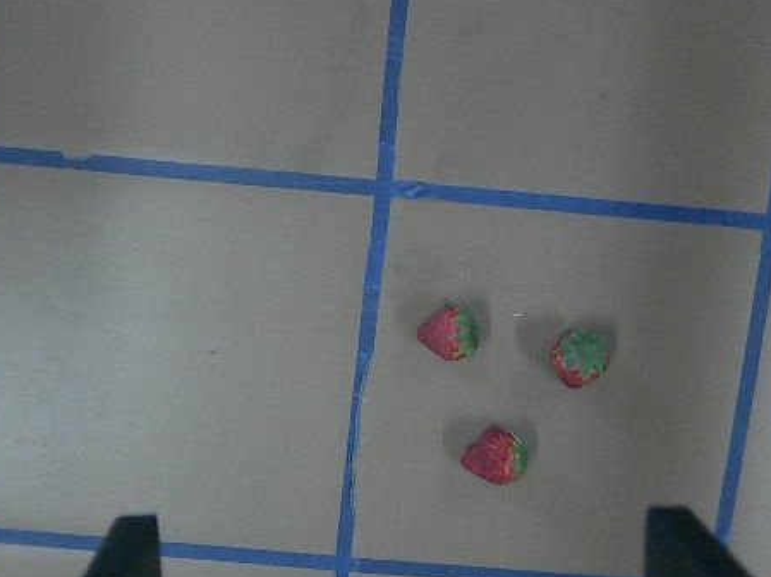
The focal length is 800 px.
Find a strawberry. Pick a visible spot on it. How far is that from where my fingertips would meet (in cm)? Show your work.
Where the fingertips would meet: at (397, 530), depth: about 16.0 cm
Strawberry: at (447, 334), depth: about 45.7 cm
Ahead = object depth - fingertip depth = 45.7 - 16.0 = 29.7 cm
Right of the fingertips: about 5.1 cm
Down from the fingertips: about -0.6 cm
Distance = sqrt(ahead^2 + right^2 + down^2) = sqrt(29.7^2 + 5.1^2 + (-0.6)^2) = 30.1 cm
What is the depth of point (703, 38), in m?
0.464
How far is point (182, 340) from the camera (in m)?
0.480
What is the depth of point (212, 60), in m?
0.461
